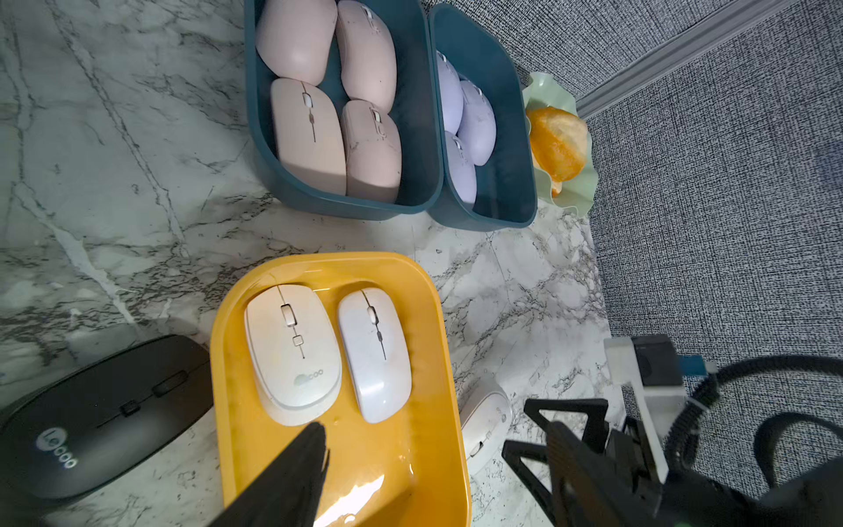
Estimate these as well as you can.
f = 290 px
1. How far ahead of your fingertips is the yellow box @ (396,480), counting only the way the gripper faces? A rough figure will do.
around 98 millimetres
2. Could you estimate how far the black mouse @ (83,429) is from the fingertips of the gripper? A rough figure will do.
around 180 millimetres
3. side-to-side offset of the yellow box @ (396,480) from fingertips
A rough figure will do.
left by 31 millimetres
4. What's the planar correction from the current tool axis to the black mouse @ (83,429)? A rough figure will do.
left by 171 millimetres, down by 43 millimetres
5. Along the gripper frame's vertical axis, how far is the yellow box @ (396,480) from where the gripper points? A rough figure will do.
down by 198 millimetres
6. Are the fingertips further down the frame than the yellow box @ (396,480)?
no
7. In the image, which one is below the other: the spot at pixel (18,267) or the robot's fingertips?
the robot's fingertips
